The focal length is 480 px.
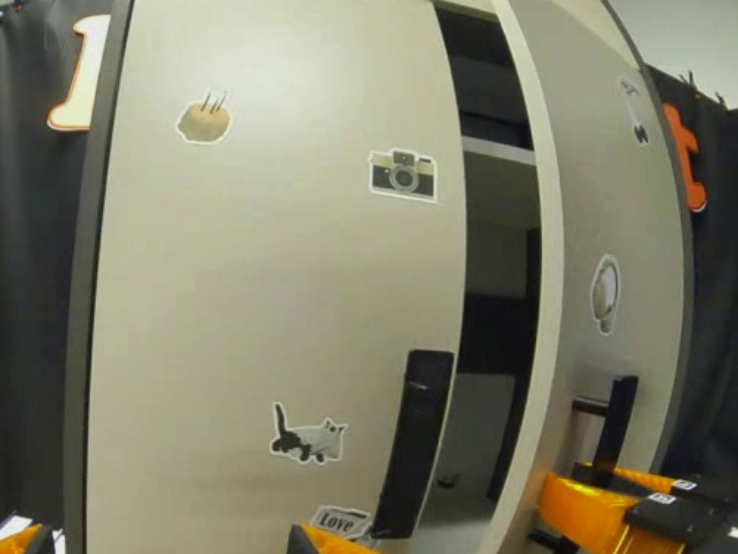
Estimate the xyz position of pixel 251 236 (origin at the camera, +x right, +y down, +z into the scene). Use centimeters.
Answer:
(-7.5, -3.0, 29.8)

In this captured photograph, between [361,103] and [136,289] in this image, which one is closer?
[136,289]

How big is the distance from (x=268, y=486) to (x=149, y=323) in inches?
6.03

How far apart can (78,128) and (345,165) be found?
0.63 m

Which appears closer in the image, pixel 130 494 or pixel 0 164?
pixel 130 494

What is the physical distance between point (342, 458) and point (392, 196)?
0.667ft

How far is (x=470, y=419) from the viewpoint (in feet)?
2.11

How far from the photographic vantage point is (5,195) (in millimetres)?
627

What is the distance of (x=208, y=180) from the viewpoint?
0.29 meters

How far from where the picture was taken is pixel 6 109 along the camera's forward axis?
0.64 metres

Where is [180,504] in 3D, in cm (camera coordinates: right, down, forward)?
(-12.0, 18.1, 27.2)

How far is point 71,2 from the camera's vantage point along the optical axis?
699mm

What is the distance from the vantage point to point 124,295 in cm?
27.3

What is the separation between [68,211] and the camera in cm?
65.9

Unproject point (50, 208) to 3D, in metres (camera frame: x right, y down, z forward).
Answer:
(-0.517, -0.148, 0.650)

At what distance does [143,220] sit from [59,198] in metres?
0.53

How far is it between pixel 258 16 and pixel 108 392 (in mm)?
342

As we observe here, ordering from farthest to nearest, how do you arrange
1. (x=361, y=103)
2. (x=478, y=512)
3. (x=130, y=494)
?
(x=478, y=512) > (x=361, y=103) > (x=130, y=494)

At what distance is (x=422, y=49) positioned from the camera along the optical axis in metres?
0.34

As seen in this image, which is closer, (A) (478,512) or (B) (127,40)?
(B) (127,40)

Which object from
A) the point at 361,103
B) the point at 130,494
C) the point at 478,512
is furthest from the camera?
the point at 478,512

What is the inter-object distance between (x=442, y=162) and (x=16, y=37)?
93.8 centimetres

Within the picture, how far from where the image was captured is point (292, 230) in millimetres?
305
